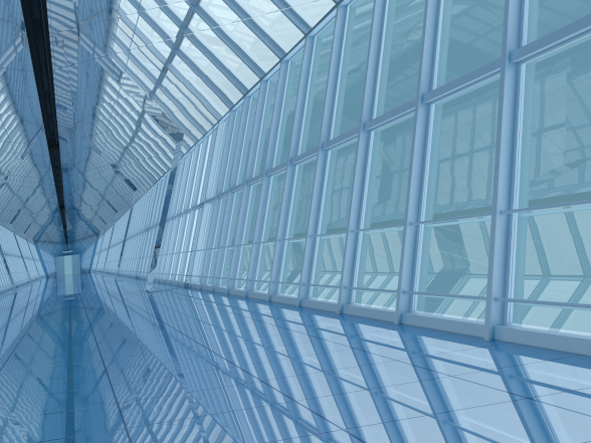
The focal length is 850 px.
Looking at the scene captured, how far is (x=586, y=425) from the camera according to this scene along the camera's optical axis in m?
4.23

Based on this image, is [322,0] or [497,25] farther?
[497,25]

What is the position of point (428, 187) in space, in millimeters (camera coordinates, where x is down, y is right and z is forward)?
(-1274, 4738, 31653)

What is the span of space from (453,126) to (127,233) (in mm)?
17964

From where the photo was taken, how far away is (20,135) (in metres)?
17.9

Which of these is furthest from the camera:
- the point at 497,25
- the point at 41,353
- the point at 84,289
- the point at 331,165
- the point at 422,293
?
the point at 497,25

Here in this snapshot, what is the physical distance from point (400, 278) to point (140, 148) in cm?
1740

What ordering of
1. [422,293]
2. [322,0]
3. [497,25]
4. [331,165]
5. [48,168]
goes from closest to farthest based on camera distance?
[422,293]
[322,0]
[48,168]
[331,165]
[497,25]

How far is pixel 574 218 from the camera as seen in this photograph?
38.5 m

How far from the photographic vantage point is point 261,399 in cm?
582

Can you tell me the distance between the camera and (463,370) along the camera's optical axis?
6.04 meters

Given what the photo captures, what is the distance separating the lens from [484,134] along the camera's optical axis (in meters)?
35.5

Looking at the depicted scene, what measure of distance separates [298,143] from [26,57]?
577 centimetres

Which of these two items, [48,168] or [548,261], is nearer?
[48,168]

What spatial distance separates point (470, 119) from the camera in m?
35.1

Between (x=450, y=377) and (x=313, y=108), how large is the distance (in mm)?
25320

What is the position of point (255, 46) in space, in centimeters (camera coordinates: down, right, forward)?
(-302, -68, 1495)

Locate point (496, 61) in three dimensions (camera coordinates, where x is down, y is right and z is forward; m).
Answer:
(-1.43, 1.83, 7.81)

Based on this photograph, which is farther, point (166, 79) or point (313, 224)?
point (166, 79)

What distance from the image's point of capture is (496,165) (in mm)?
7472

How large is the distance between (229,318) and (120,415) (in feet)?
21.5

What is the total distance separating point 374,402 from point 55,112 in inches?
472

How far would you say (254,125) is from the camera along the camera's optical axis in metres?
19.2
